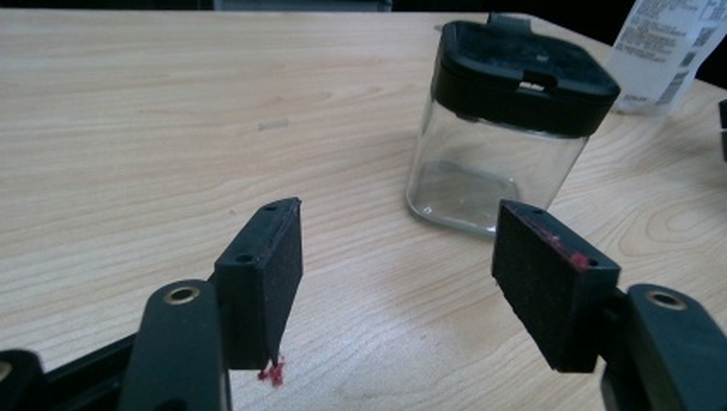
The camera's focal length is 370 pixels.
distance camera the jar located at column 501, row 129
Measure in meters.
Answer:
0.162
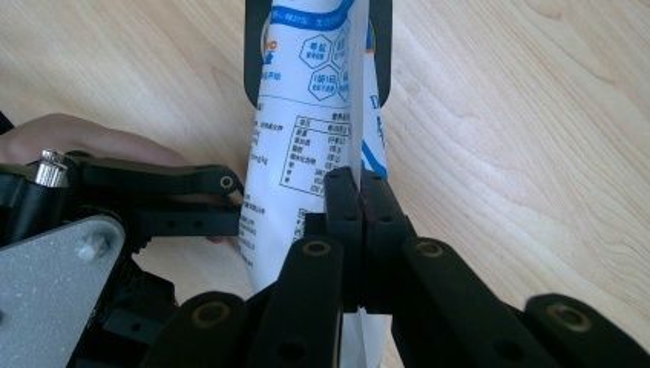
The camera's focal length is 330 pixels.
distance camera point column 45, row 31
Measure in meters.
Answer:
0.240
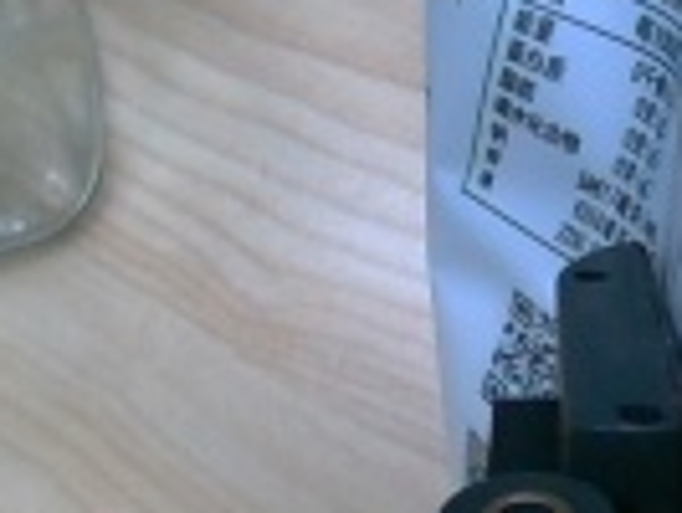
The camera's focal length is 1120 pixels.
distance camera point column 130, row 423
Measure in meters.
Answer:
0.224
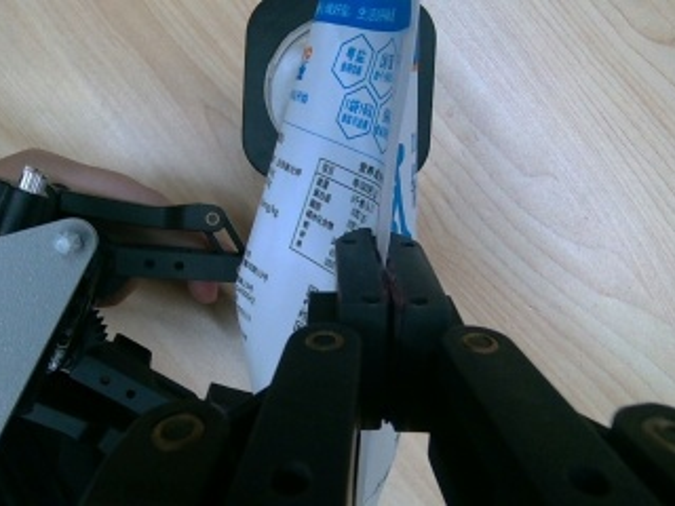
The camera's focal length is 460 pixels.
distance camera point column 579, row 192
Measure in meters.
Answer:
0.257
